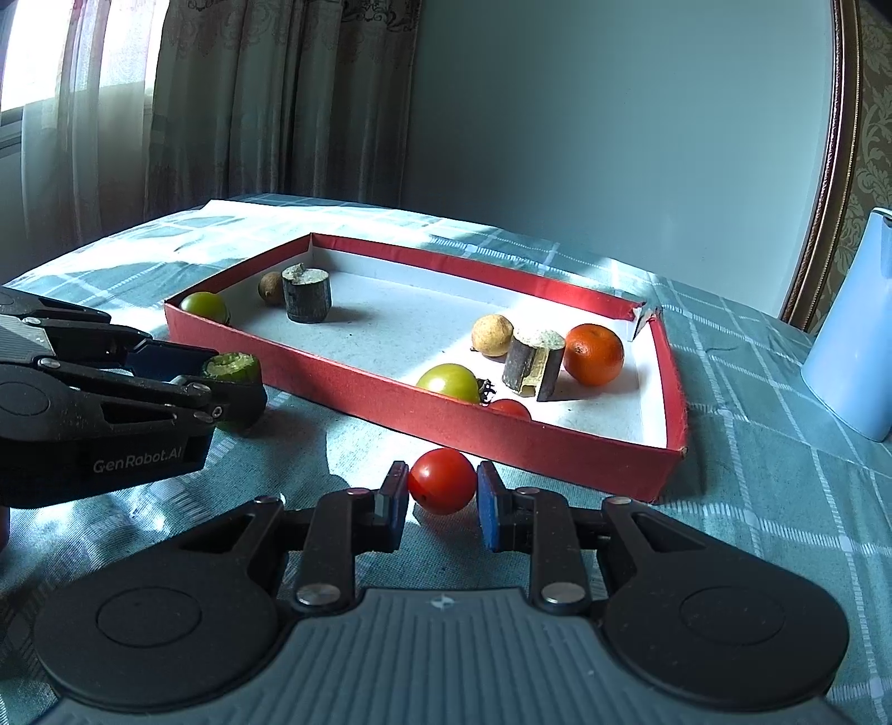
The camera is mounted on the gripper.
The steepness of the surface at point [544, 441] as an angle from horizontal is 82 degrees.
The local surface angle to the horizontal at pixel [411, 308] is 1 degree.
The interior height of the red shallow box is 3.2 centimeters.
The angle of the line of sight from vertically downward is 58 degrees.
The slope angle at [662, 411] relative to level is 78 degrees.
